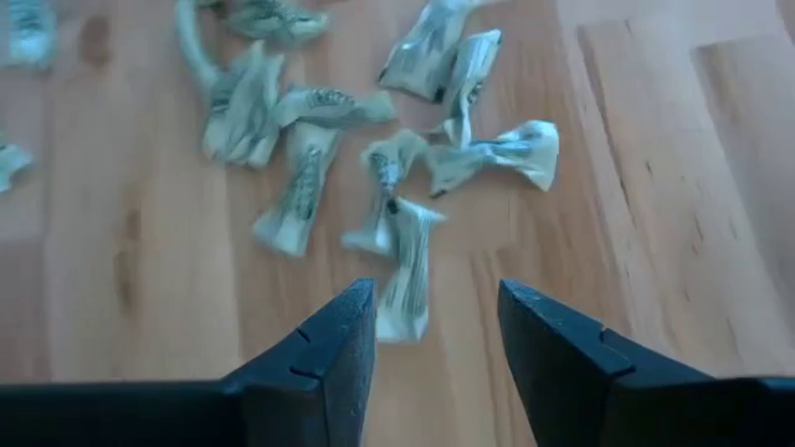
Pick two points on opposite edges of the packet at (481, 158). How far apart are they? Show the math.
Real size ≈ 5.5 cm
Edge pixels: (426, 162), (556, 154)
Apparent size = √((556 − 426)² + (162 − 154)²) = 130 px
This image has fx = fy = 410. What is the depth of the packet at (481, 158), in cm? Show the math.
Depth = focal length × real size / apparent size = 410 × 5.5 / 130 = 17.3 cm
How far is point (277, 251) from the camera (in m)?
0.182
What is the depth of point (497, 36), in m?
0.180
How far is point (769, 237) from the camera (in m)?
0.166
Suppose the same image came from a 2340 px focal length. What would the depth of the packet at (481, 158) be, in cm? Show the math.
Depth = focal length × real size / apparent size = 2340 × 5.5 / 130 = 99.0 cm
